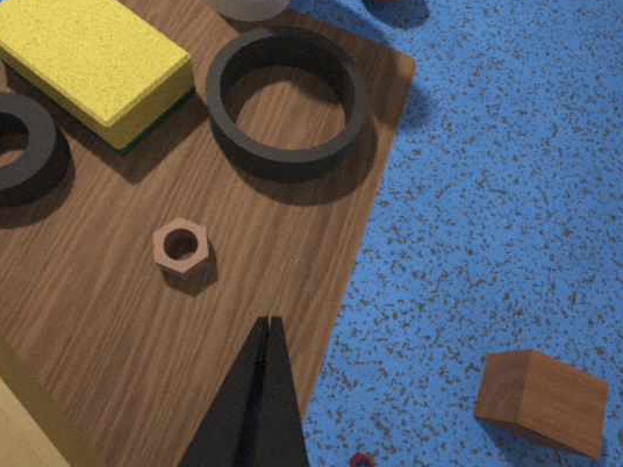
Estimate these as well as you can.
How far away from the viewer does the nut @ column 179, row 232 sit? A rough figure will do. Answer in a sentence.
Answer:
The nut @ column 179, row 232 has a depth from the camera of 21 cm.
Which is closest to the camera between the block @ column 543, row 401 and the sponge @ column 90, row 57? Answer in a sentence.
Answer:
Depth-wise, of the block @ column 543, row 401 and the sponge @ column 90, row 57, the nearer is the block.
Tell me the distance from the viewpoint to the spot at column 140, row 78. A rough figure will do. Answer in a sentence.
Answer:
The photo places the spot at column 140, row 78 at a depth of 21 cm.
More than 20 cm between the camera and the spot at column 515, row 259? Answer yes or no.
Answer:
yes
Which is farther away in this picture, the spot at column 560, row 435 or the spot at column 179, row 207? Answer in a sentence.
Answer:
Checking the spot at column 560, row 435 against the spot at column 179, row 207, the farther from the camera turns out to be the spot at column 179, row 207.
Depth to the spot at column 406, row 29, please. A rough figure will do. Answer in a sentence.
Answer:
The camera sees the spot at column 406, row 29 at a depth of 29 cm.
does the camera sit more than 49 cm from the spot at column 367, row 408
Answer yes or no.
Answer:
no
Let me know the depth of the spot at column 260, row 195. A rough figure will do. Answer in a sentence.
Answer:
The spot at column 260, row 195 is at a depth of 23 cm.
